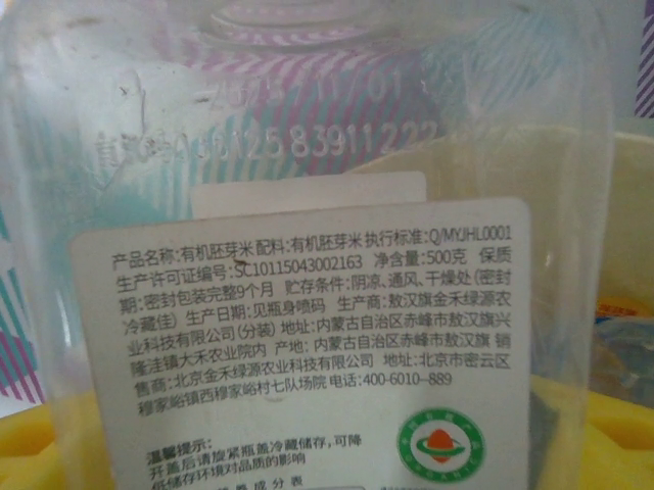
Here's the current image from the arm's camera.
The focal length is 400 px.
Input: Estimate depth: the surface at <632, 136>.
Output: About 15.0 cm from the camera.
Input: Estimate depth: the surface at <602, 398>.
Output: About 7.5 cm from the camera.
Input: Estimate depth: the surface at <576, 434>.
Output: About 6.4 cm from the camera.
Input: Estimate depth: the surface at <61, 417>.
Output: About 7.2 cm from the camera.
